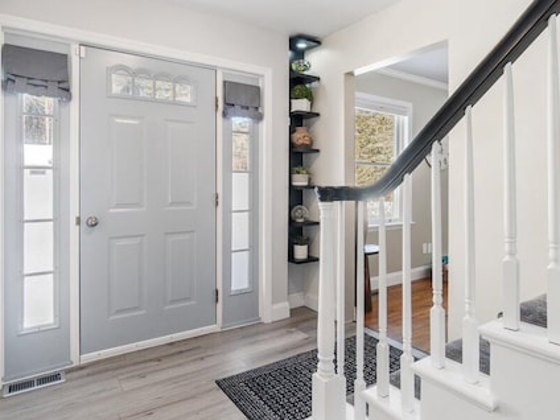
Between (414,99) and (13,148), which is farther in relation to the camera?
(414,99)

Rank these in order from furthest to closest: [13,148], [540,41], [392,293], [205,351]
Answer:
[392,293]
[205,351]
[13,148]
[540,41]

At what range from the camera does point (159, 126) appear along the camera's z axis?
9.08 ft

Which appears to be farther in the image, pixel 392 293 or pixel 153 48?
pixel 392 293

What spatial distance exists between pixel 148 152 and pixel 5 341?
146cm

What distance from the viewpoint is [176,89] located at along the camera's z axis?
2.83 m

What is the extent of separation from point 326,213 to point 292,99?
2144 mm

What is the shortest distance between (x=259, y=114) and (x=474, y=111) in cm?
171

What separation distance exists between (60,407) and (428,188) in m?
4.37

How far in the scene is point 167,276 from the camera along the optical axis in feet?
9.48

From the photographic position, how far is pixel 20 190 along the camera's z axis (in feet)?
7.76

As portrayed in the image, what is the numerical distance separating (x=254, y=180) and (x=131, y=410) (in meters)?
1.86

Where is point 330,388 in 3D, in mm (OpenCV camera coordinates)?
(204, 700, 1480)

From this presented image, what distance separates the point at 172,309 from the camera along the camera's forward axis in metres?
2.93

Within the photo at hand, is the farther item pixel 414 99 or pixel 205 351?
pixel 414 99

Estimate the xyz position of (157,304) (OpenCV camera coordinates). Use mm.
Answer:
(-920, 706, 2865)

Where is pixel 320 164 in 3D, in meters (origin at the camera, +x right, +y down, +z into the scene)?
(0.39, -0.44, 3.41)

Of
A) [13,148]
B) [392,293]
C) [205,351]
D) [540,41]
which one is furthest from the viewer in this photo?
[392,293]

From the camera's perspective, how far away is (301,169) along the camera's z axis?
3405 mm

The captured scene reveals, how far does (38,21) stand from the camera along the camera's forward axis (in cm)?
232

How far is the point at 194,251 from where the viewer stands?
300 cm

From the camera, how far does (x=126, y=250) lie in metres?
2.72

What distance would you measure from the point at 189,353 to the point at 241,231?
1025 millimetres
